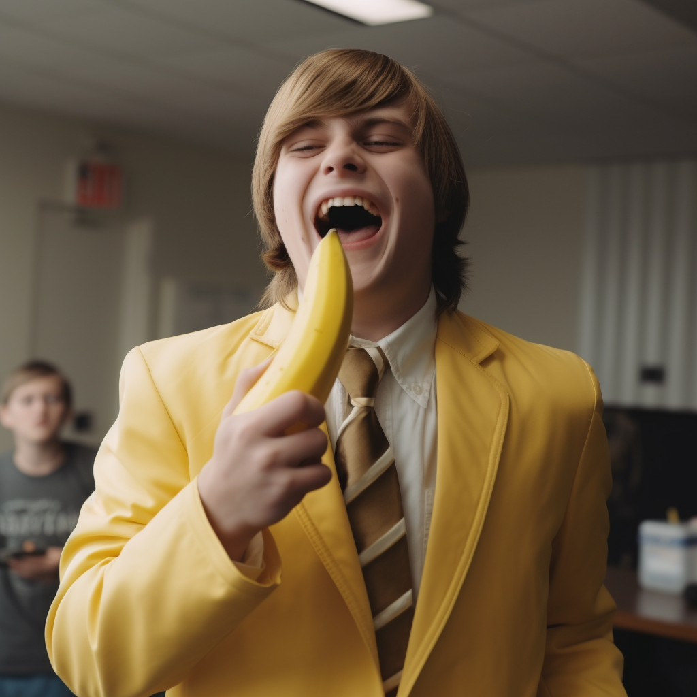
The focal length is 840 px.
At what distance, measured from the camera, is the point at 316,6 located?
3.02 metres

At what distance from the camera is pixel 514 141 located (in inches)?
195

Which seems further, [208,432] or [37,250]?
[37,250]

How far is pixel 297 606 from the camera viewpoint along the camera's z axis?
0.98 metres

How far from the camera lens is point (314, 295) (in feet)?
2.75

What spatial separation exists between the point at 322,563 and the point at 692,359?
15.3 feet

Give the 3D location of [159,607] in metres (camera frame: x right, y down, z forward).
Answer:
(-0.19, 0.26, 0.85)

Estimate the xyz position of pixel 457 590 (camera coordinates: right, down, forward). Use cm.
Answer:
(13, 29, 101)

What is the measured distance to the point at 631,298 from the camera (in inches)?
210

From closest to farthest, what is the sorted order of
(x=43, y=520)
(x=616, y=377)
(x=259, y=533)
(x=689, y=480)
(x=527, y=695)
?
(x=259, y=533)
(x=527, y=695)
(x=43, y=520)
(x=689, y=480)
(x=616, y=377)

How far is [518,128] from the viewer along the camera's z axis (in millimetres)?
4625

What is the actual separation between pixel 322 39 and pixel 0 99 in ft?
6.89

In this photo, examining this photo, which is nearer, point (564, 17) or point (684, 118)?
point (564, 17)

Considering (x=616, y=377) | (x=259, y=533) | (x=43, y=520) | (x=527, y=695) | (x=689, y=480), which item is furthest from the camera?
(x=616, y=377)

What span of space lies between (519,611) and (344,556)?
0.83 ft

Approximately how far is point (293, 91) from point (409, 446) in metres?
0.49

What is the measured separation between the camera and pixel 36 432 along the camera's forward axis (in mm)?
3098

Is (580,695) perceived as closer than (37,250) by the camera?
Yes

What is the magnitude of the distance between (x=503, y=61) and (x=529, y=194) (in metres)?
2.33

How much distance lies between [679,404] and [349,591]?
183 inches

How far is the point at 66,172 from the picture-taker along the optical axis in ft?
16.1

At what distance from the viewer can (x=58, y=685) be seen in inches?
111

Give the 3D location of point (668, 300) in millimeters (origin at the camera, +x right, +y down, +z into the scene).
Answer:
(1976, -297, 5199)
